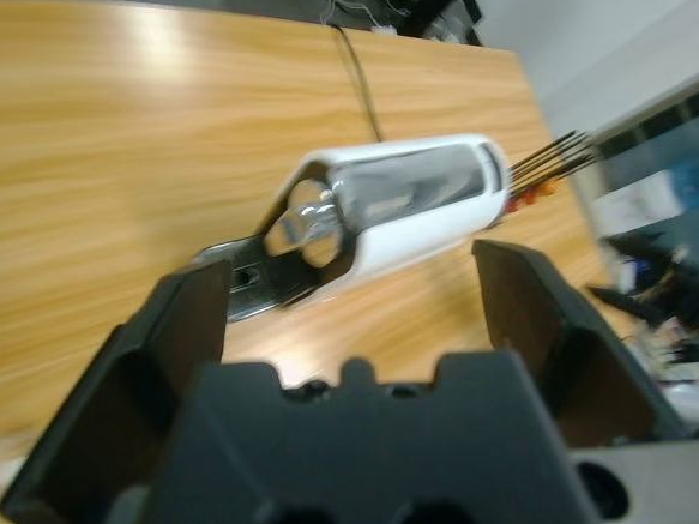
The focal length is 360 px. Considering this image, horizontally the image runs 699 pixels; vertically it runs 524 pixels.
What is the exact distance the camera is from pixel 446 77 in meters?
0.749

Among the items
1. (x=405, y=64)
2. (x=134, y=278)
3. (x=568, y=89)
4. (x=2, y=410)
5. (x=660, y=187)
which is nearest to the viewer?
(x=2, y=410)

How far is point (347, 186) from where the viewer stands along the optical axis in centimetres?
26.2

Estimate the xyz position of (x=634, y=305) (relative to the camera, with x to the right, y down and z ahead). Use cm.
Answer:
(32.6, 4.9, 40.6)

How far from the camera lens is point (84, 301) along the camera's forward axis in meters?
0.325

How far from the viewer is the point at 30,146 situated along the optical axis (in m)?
0.339

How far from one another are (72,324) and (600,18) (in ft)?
8.308

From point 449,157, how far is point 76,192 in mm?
358

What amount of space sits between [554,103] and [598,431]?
8.244 feet

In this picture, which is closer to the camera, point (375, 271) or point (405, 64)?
point (375, 271)

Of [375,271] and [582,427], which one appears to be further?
[375,271]

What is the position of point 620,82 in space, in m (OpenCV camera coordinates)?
(1.377, -0.912, 1.862)

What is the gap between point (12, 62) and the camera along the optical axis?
1.156 ft

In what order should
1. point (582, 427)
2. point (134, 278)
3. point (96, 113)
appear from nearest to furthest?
point (582, 427), point (134, 278), point (96, 113)

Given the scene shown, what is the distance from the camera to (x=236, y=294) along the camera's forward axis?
0.376 meters

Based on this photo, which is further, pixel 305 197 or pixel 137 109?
pixel 137 109

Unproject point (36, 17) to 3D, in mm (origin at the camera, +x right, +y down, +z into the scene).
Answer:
(-333, -261, 377)

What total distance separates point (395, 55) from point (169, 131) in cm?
45.1

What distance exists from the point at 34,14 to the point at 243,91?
228mm

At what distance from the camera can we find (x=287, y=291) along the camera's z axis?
0.372m

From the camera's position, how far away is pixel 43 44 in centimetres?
37.3

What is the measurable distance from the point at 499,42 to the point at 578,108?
25.57 inches

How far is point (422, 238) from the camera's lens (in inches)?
11.81
